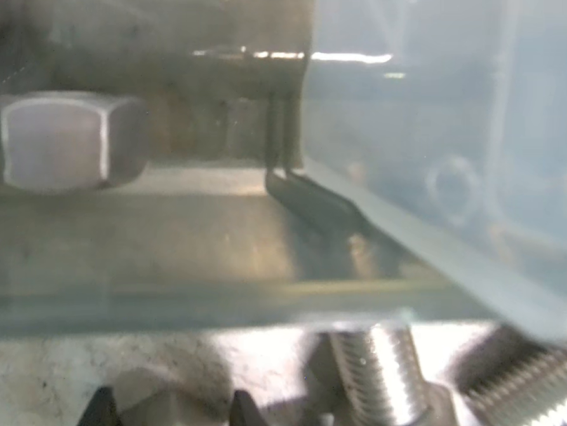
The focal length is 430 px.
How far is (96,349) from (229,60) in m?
0.06

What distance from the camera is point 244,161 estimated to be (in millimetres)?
87

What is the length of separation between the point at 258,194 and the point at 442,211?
0.04m

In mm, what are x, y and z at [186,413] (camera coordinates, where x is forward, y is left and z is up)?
(92, 21, -39)

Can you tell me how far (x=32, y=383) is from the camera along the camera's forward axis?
0.09 m

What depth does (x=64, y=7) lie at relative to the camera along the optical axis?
67mm

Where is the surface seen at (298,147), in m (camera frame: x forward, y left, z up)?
(0.088, -0.002, 0.012)

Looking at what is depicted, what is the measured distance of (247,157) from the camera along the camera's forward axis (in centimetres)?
8.7

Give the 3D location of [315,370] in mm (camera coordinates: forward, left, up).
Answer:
(110, -6, -34)

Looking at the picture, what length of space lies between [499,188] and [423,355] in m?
0.08

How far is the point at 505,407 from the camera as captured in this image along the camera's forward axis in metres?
0.12

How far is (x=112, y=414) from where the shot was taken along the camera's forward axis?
0.09 meters

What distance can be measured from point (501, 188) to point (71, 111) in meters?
0.05

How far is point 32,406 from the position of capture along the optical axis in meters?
0.09

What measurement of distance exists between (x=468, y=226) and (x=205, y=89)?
51mm

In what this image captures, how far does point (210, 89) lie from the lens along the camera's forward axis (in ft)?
0.26

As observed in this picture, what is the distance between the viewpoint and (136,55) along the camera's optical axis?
0.07 m

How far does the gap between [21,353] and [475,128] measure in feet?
0.29
